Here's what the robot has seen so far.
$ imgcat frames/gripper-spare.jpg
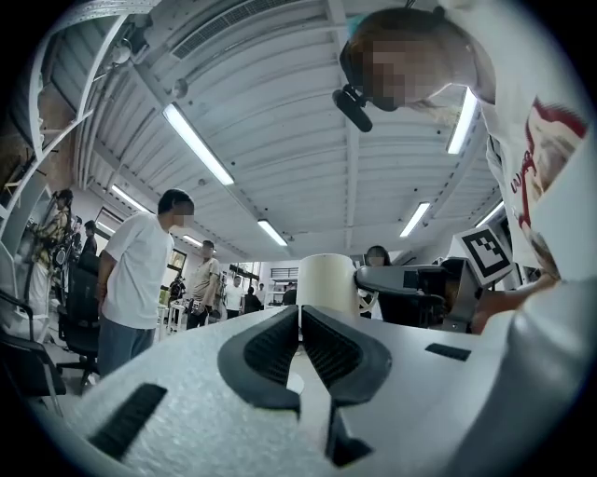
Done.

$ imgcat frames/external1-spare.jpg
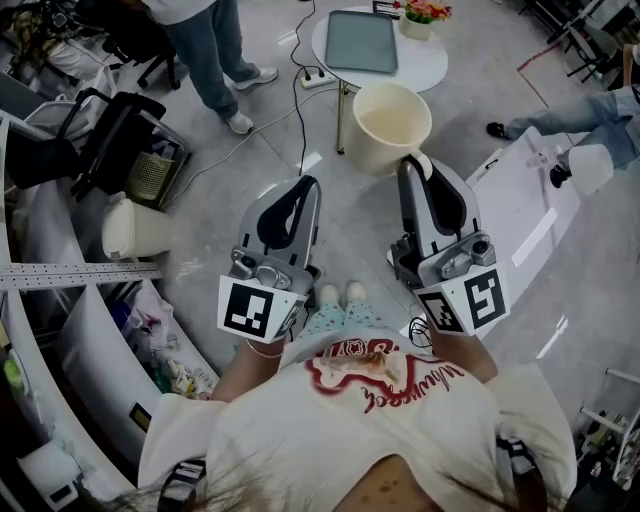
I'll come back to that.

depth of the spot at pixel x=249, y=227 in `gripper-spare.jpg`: 3.63 meters.
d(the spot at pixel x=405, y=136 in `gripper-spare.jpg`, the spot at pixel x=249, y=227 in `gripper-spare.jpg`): 3.71 meters.
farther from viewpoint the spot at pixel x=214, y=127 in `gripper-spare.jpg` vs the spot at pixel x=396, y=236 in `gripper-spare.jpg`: The spot at pixel x=396, y=236 in `gripper-spare.jpg`.
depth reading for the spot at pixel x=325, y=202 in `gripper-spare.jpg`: 2.72 meters.
